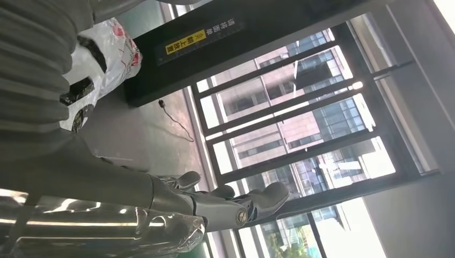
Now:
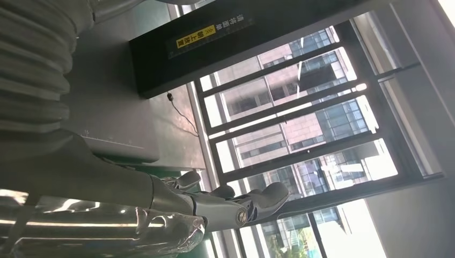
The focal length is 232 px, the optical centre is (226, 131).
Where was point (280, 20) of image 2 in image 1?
[273, 24]
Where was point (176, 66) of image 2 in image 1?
[166, 73]
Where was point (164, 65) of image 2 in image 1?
[154, 72]
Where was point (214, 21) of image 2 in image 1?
[205, 25]
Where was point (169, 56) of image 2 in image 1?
[158, 62]
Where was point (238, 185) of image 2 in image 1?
[237, 185]
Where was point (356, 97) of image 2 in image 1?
[352, 95]
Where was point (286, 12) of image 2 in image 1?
[278, 15]
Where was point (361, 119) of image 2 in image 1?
[358, 116]
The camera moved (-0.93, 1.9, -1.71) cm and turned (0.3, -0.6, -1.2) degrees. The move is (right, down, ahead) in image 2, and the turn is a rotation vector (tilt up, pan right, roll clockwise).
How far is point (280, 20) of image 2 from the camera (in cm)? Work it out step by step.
In image 1: (273, 24)
Lens distortion: small
Corrected for the turn = (273, 24) rotated by (-0.3, 0.6, 1.2) degrees = (278, 26)
Shift in y = 26 - 20 = 6 px, too small to triangulate
Depth: about 42.7 cm
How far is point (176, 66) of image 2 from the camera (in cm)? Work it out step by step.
In image 1: (166, 73)
Lens distortion: small
Corrected for the turn = (166, 73) rotated by (-0.3, 0.6, 1.2) degrees = (170, 73)
Shift in y = 73 - 66 = 7 px, too small to triangulate
Depth: about 49.3 cm
